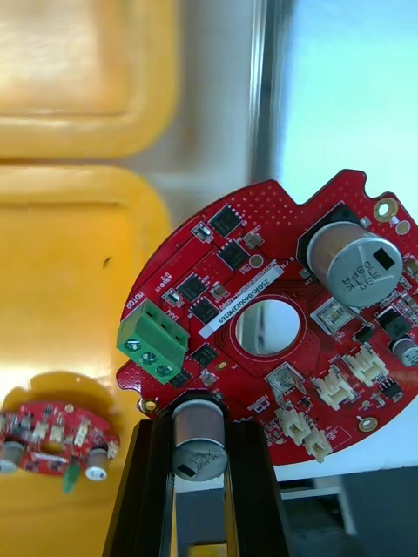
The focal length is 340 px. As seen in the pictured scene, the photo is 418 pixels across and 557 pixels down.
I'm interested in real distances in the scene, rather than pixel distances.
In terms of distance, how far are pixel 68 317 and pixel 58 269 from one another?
3.4 cm

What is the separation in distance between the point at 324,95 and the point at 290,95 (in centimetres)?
2.0

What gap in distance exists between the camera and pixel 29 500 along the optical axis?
28.0 cm

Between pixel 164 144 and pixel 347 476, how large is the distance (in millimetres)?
334

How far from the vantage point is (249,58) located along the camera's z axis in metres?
0.186

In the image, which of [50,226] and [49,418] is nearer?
[50,226]

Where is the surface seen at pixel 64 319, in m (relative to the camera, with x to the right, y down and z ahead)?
(-0.090, 0.033, 0.227)

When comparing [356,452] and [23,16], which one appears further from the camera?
[356,452]

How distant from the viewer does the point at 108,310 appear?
22.9 centimetres

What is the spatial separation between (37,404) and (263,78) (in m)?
0.251

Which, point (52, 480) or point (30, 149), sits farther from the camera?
point (52, 480)

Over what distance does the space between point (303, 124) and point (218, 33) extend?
0.068 metres

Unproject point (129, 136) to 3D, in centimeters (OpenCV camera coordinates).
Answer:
(-4.0, -7.5, 19.2)

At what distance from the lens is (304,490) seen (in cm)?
31.9

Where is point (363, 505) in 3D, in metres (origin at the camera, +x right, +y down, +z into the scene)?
(0.161, 0.233, 0.334)

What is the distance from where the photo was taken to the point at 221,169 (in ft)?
0.672

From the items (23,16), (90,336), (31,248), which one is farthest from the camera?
(90,336)

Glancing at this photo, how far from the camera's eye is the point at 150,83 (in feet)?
0.605

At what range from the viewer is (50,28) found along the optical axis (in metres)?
0.170

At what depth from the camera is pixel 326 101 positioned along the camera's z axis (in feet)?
0.640

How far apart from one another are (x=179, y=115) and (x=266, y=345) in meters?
0.160

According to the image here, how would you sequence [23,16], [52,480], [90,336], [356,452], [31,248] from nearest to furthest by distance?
[23,16]
[31,248]
[90,336]
[52,480]
[356,452]

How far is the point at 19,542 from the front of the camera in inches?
10.89
